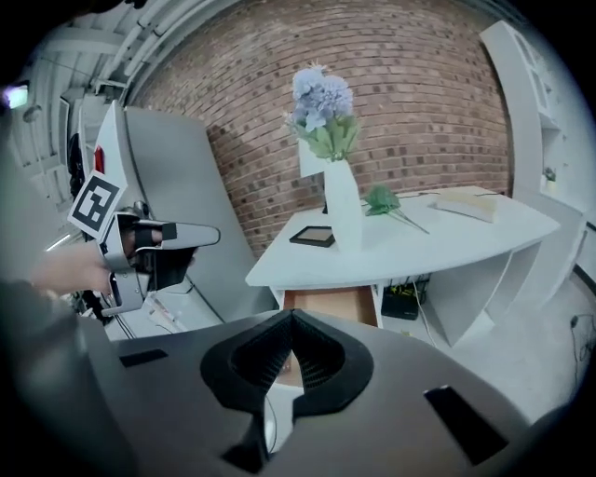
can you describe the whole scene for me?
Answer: a white table stands in front of a red brick wall, with a tall white vase of bluish flowers on it and a loose green stem lying nearby. a drawer under the table is pulled open. on the left, a hand is holding a gripper with a black and white square marker on it.
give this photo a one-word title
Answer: workspace
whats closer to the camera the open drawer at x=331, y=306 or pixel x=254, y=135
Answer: open drawer at x=331, y=306
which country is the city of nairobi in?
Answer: nairobi is in kenya.
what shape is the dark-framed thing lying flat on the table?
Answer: it's a flat rectangle.
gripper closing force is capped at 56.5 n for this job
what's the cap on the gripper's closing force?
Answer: 56.5 n
